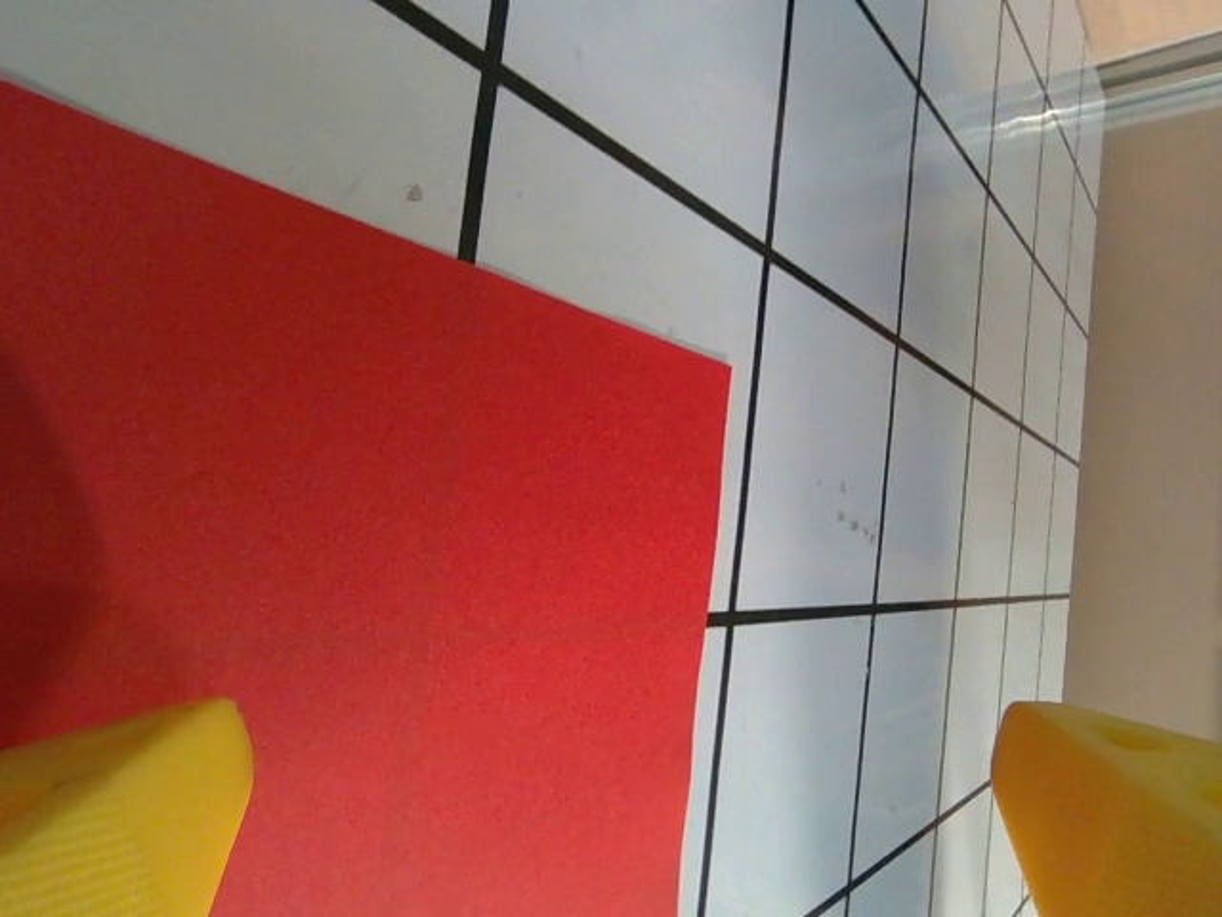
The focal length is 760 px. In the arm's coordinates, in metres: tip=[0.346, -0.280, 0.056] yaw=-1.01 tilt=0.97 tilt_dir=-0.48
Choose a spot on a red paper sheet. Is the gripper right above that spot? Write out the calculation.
Red paper sheet: at (333, 478)
Where the gripper would land: (395, 666)
Error right in the picture ≈ -0.011 m
Error up in the picture ≈ 0.032 m
Picture right, in the arm's axes = (cos(yaw), sin(yaw)) = (cos(-1.01), sin(-1.01)) = (0.532, -0.847)
Picture up, in the arm's axes = (-sin(yaw), cos(yaw)) = (0.847, 0.532)
Move = error right × picture right + error up × picture up = -0.011 × (0.532, -0.847) + 0.032 × (0.847, 0.532) = (0.021, 0.026) m
New position = tip + move = (0.346, -0.280) + (0.021, 0.026) = (0.367, -0.254) m
Distance to move = √(0.021² + 0.026²) = 0.033 m
Lined up (within 0.02 m)? 0.033 ≥ 0.02, so no
